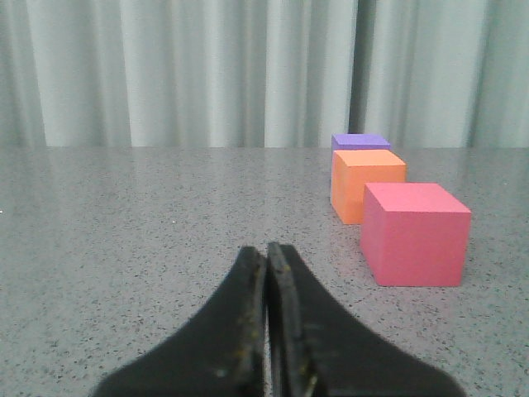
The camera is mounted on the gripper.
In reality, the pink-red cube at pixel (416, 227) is 81 mm wide.
